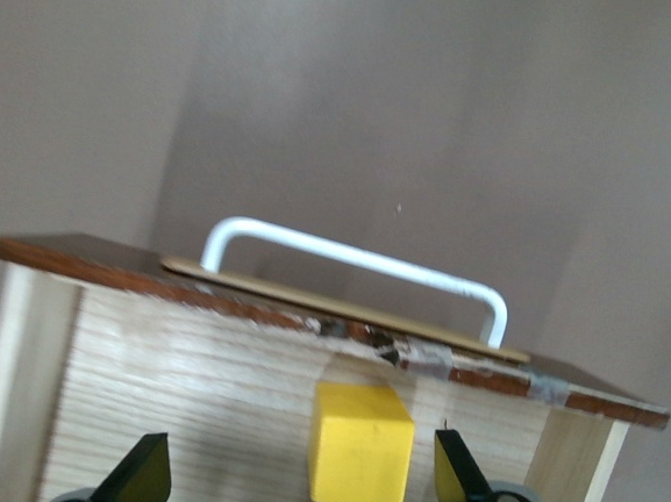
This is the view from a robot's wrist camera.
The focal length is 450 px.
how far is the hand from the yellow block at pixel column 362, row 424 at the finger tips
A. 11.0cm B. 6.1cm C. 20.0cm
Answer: B
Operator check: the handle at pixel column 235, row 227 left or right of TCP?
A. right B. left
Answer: B
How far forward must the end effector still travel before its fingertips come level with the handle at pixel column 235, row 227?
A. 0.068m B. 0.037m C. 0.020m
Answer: A
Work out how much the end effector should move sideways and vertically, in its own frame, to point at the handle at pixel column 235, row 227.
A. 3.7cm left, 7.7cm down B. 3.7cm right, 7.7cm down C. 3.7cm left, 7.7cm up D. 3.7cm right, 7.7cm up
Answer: C
